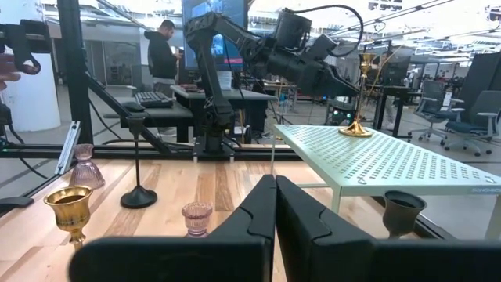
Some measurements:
Prompt: In order to align with the gold holder at (66, 200), should the arm translate left or right?
Response: left

Prompt: Vertically, in the gripper's view, how far is the gold holder at (66, 200) from the jaws' center line? Roughly is fine.
Response: down 6 centimeters

Prompt: What's the approach distance from the fingertips to the gold holder at (66, 200)? Roughly is fine.
Response: about 9 centimeters

